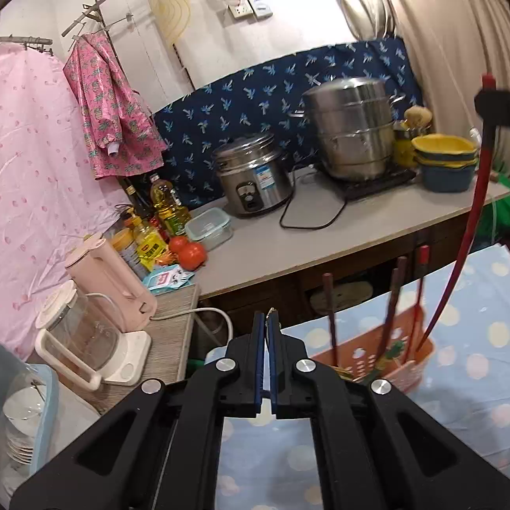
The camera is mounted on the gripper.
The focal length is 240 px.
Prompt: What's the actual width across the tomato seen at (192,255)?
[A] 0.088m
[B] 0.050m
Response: [A] 0.088m

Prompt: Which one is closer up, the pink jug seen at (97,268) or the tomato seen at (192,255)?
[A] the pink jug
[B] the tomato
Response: [A] the pink jug

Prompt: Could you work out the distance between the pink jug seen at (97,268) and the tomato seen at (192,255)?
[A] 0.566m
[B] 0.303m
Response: [B] 0.303m

